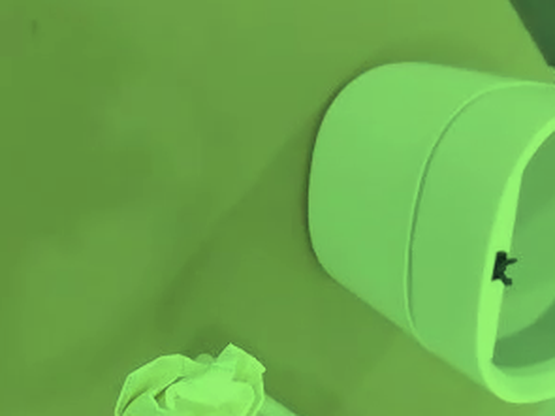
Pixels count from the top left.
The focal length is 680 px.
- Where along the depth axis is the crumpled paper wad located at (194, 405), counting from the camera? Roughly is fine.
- Approximately 12 centimetres.
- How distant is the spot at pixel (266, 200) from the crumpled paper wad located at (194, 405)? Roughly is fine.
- Approximately 24 centimetres.
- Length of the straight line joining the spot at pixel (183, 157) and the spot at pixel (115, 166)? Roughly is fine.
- Approximately 3 centimetres.
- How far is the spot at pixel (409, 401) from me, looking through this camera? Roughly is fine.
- Approximately 44 centimetres.
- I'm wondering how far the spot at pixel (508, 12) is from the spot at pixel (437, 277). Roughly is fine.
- Approximately 21 centimetres.
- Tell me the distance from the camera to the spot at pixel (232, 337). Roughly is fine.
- Approximately 37 centimetres.
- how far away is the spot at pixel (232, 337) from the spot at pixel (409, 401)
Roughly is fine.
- Approximately 15 centimetres.
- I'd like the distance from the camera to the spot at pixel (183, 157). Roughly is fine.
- Approximately 33 centimetres.
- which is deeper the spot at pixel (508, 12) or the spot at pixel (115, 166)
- The spot at pixel (508, 12).
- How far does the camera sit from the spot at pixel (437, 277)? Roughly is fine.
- Approximately 27 centimetres.
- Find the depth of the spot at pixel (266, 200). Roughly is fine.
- Approximately 35 centimetres.
